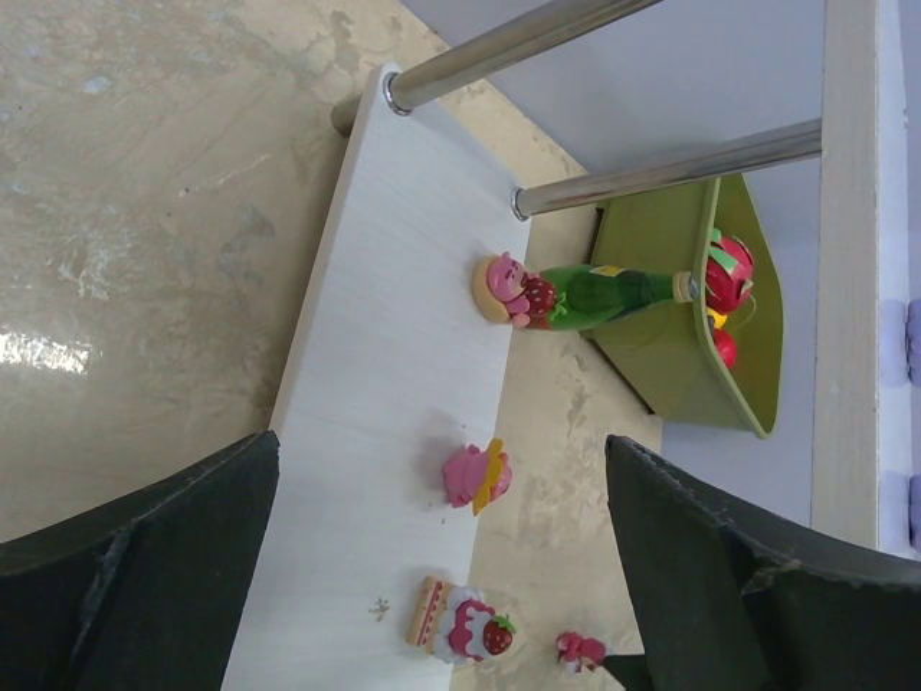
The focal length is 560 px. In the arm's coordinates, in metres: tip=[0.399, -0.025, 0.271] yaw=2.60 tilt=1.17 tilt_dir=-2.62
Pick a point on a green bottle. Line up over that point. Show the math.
Green bottle: at (593, 295)
Going straight down, the gripper lands at: (111, 419)
Error right in the image ≈ 0.387 m
Error up in the image ≈ 0.116 m
Image right, in the arm's axes = (cos(yaw), sin(yaw)) = (cos(2.60), sin(2.60)) = (-0.857, 0.516)
Image up, in the arm's axes = (-sin(yaw), cos(yaw)) = (-0.516, -0.857)
Move = error right × image right + error up × image up = 0.387 × (-0.857, 0.516) + 0.116 × (-0.516, -0.857) = (-0.392, 0.100) m
Target = tip + move = (0.399, -0.025) + (-0.392, 0.100) = (0.007, 0.075) m
Length of the move = √((-0.392)² + 0.100²) = 0.405 m
Lined up to begin with (within 0.02 m)? 0.405 ≥ 0.02, so no
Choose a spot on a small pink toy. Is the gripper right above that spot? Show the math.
Small pink toy: at (478, 475)
Going straight down, the gripper lands at: (111, 419)
Error right in the image ≈ 0.207 m
Error up in the image ≈ -0.041 m
Image right, in the arm's axes = (cos(yaw), sin(yaw)) = (cos(2.60), sin(2.60)) = (-0.857, 0.516)
Image up, in the arm's axes = (-sin(yaw), cos(yaw)) = (-0.516, -0.857)
Move = error right × image right + error up × image up = 0.207 × (-0.857, 0.516) + (-0.041) × (-0.516, -0.857) = (-0.156, 0.142) m
Target = tip + move = (0.399, -0.025) + (-0.156, 0.142) = (0.243, 0.117) m
Length of the move = √((-0.156)² + 0.142²) = 0.211 m
Lined up (within 0.02 m)? 0.211 ≥ 0.02, so no
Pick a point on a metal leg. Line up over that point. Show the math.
Metal leg: at (557, 22)
Going straight down, the gripper lands at: (111, 419)
Error right in the image ≈ 0.149 m
Error up in the image ≈ 0.226 m
Image right, in the arm's axes = (cos(yaw), sin(yaw)) = (cos(2.60), sin(2.60)) = (-0.857, 0.516)
Image up, in the arm's axes = (-sin(yaw), cos(yaw)) = (-0.516, -0.857)
Move = error right × image right + error up × image up = 0.149 × (-0.857, 0.516) + 0.226 × (-0.516, -0.857) = (-0.244, -0.117) m
Target = tip + move = (0.399, -0.025) + (-0.244, -0.117) = (0.155, -0.142) m
Length of the move = √((-0.244)² + (-0.117)²) = 0.271 m
Lined up to begin with (within 0.02 m)? 0.271 ≥ 0.02, so no
